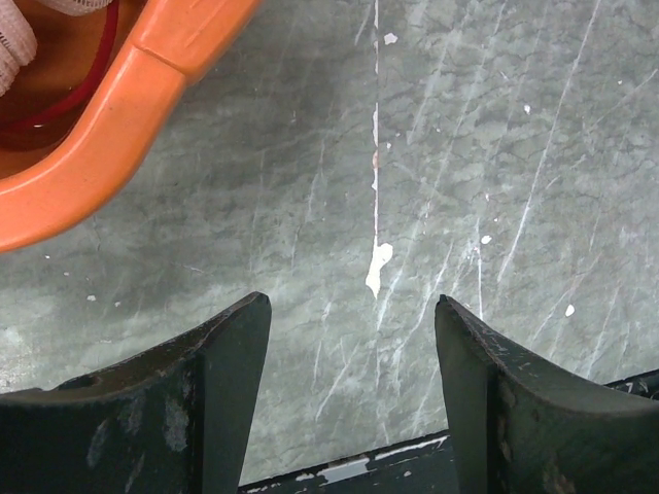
- Along the viewing direction, how far away is the spot at pixel (583, 38) in centimetres?
- 30.4 cm
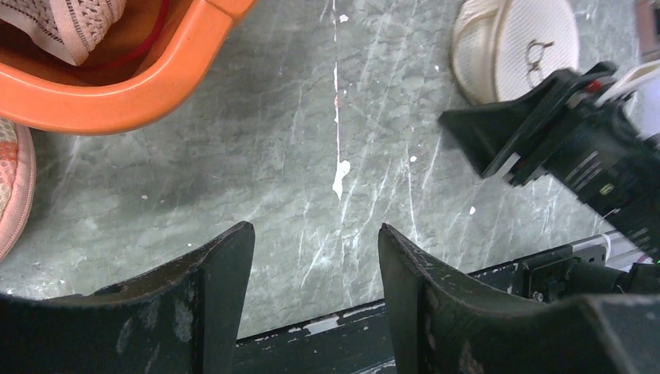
- Along the viewing direction, how far away is the spot at pixel (564, 26) in centimetres?
- 38.5 cm
